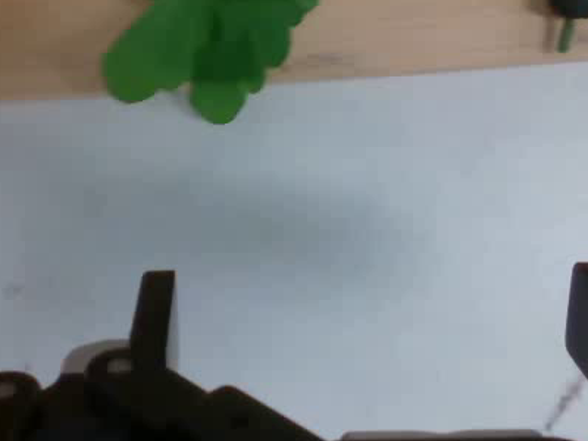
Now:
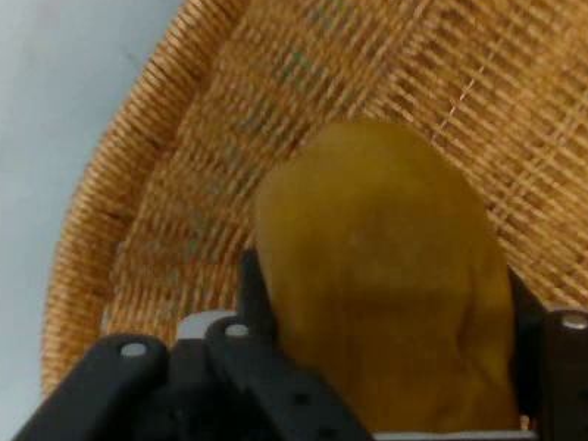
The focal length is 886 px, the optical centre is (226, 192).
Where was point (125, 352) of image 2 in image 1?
on the gripper
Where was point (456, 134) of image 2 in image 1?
out of view
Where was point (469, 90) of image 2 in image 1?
out of view
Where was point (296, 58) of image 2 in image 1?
out of view
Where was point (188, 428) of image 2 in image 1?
moved
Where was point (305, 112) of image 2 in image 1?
out of view
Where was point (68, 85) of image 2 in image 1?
out of view
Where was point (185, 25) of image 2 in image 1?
out of view
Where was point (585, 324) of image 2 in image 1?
on the gripper
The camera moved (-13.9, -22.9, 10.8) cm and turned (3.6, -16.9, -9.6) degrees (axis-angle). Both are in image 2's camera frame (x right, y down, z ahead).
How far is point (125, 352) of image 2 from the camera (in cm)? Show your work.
Match in image 1: it moves with the camera, so can't triangulate
Depth by eye: about 14.4 cm
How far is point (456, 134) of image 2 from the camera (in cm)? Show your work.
Match in image 1: out of view, so can't triangulate
Depth by eye: about 29.6 cm
